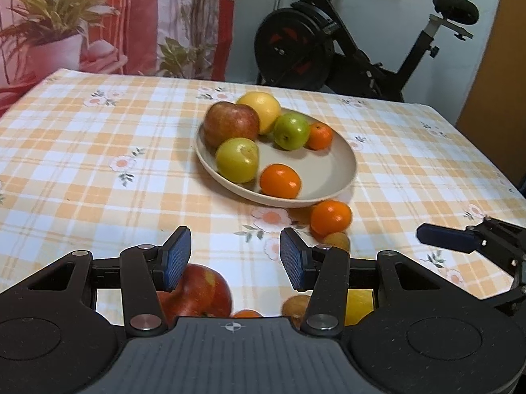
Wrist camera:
[request] distance camera the beige plate
In inches, please.
[reply] about 14.1 in
[request] How wide is the orange located at <281, 181> from the gripper's point of view? In inches, please.
[reply] about 1.6 in
[request] At what distance from the camera does the exercise bike appear? In inches, please.
[reply] about 54.5 in
